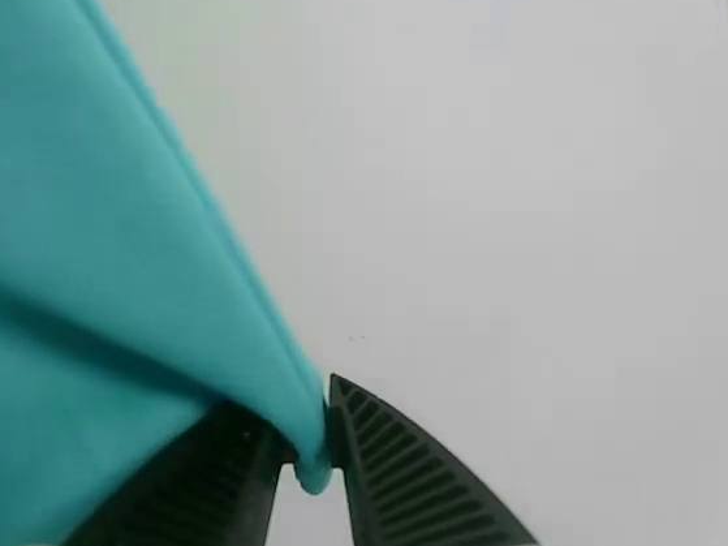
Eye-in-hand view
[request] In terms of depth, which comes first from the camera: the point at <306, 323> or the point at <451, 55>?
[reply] the point at <451, 55>
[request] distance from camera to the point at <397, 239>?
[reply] 28.4 cm
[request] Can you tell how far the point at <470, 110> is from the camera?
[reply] 25.7 cm
